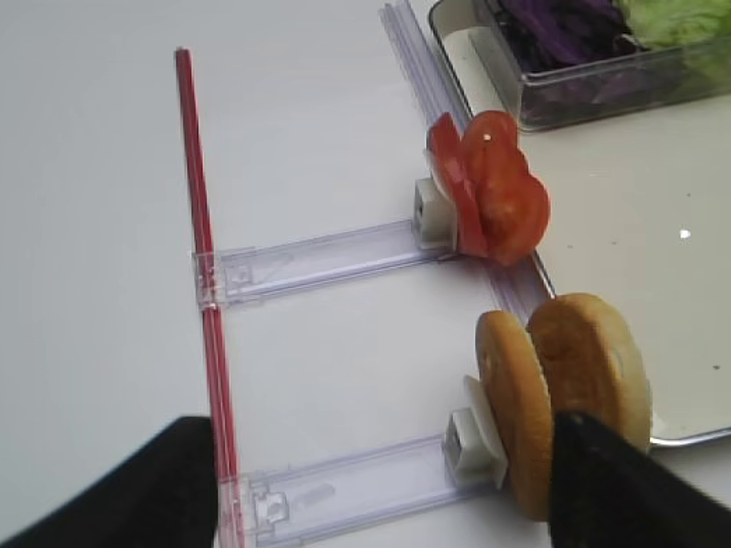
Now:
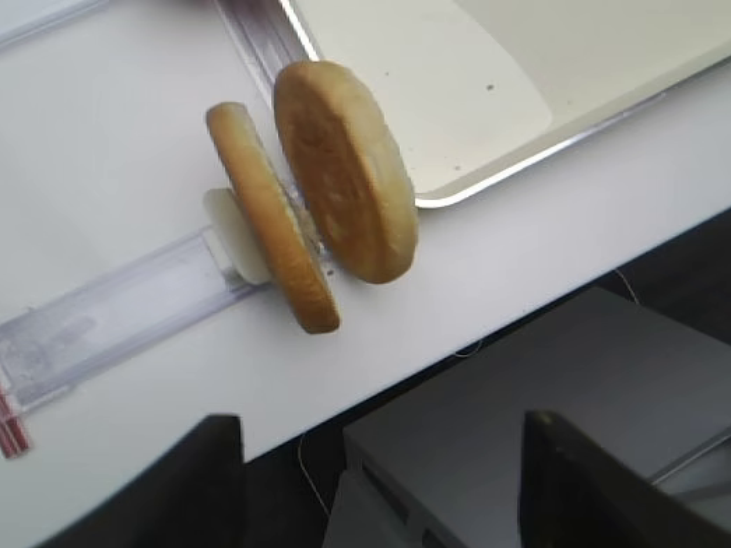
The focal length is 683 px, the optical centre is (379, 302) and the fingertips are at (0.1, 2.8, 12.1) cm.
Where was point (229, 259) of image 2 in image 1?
[476, 434]
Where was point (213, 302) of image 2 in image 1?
[436, 499]
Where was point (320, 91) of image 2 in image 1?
[577, 306]
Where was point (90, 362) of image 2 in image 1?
[321, 527]
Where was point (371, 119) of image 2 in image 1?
[618, 327]
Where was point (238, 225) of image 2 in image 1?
[484, 410]
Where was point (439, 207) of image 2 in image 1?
[665, 446]
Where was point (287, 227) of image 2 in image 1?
[539, 387]
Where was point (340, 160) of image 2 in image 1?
[585, 362]
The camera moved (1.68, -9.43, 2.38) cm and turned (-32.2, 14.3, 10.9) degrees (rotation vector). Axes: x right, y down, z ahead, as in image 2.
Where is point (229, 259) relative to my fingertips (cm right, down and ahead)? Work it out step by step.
Same point in image 1: (476, 434)
Lens distortion: small
With the camera's turn undone = (476, 434) rotated by (32.2, -14.3, -10.9) degrees = (287, 32)
Parallax in y = 32 − 259 = -227 px
Pixels from centre = 32 − 302 = -270 px
Depth = (focal length × move down − pixels from centre × move ahead) / parallax = (683 × (-9.43) − (-270) × 2.38) / (-227) = (-6440.69 − (-642.6)) / (-227) = -5798.09 / (-227) = 25.5 cm
Right of the camera = (x − centre x) × depth / focal length = (229 − 379) × 25.5 / 683 = -5.6 cm
Down from the camera = (y − centre y) × depth / focal length = (259 − 302) × 25.5 / 683 = -1.6 cm
From the fingertips = (right, down, depth) − fingertips = (-5.6, -1.6, 25.5) − (0.1, 2.8, 12.1) = (-5.7, -4.4, 13.4) cm
Between the fingers? no
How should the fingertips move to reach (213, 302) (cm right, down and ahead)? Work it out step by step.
Same point in image 1: (436, 499)
Lens distortion: small
With the camera's turn undone = (436, 499) rotated by (32.2, -14.3, -10.9) degrees = (260, 107)
Parallax in y = 107 − 302 = -195 px
Pixels from centre = 107 − 302 = -195 px
Depth = (focal length × move down − pixels from centre × move ahead) / parallax = (683 × (-9.43) − (-195) × 2.38) / (-195) = (-6440.69 − (-464.1)) / (-195) = -5976.59 / (-195) = 30.6 cm
Right of the camera = (x − centre x) × depth / focal length = (213 − 379) × 30.6 / 683 = -7.4 cm
Down from the camera = (y − centre y) × depth / focal length = (302 − 302) × 30.6 / 683 = 0.0 cm
From the fingertips = (right, down, depth) − fingertips = (-7.4, 0.0, 30.6) − (0.1, 2.8, 12.1) = (-7.5, -2.8, 18.5) cm
Between the fingers? no
